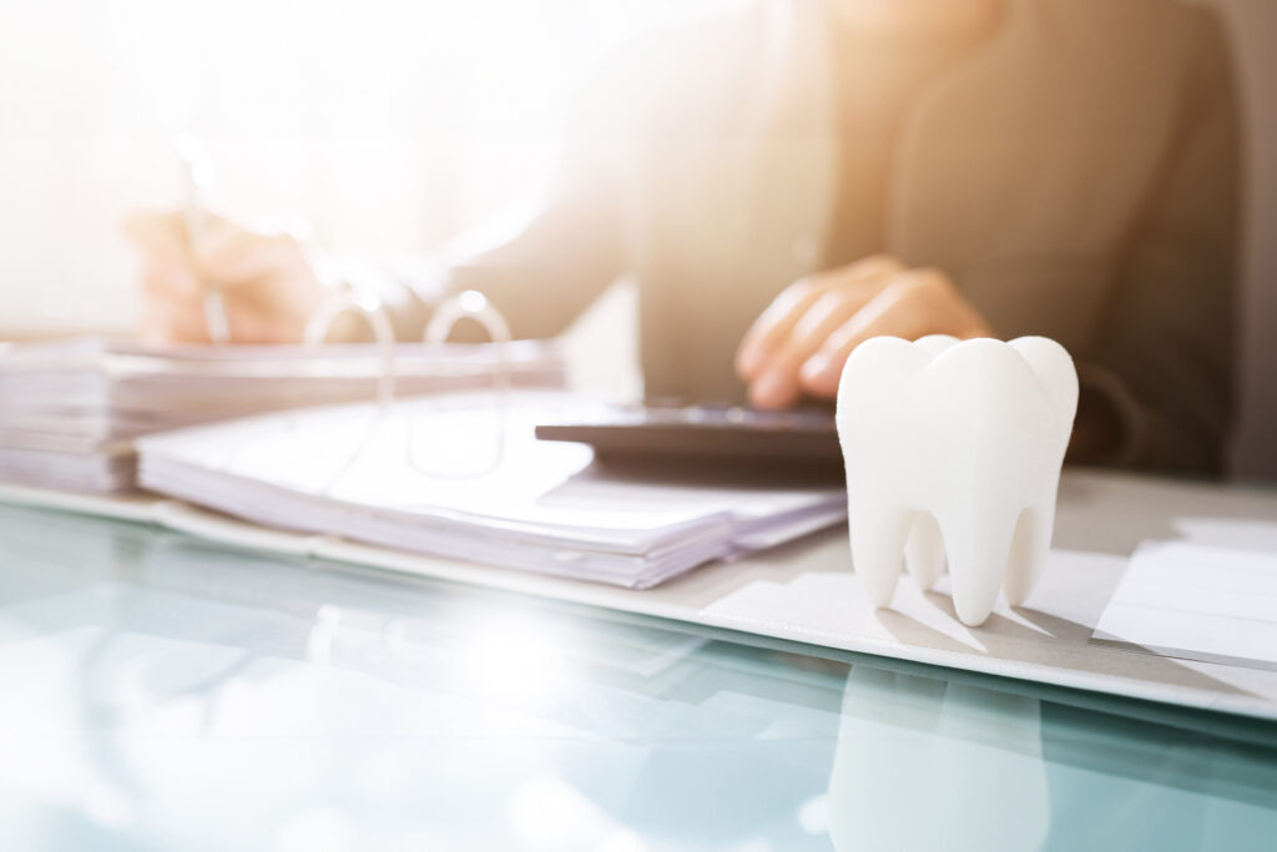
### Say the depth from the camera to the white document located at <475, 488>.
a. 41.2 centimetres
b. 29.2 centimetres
a

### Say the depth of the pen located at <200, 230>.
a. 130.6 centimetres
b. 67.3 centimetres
b

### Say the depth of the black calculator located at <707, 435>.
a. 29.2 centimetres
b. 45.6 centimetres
b

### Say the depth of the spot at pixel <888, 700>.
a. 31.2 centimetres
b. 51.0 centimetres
a

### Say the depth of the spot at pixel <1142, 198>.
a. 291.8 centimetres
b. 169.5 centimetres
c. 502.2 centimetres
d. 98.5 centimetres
d

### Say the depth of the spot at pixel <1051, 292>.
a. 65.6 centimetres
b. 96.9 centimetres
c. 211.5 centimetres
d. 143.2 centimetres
b

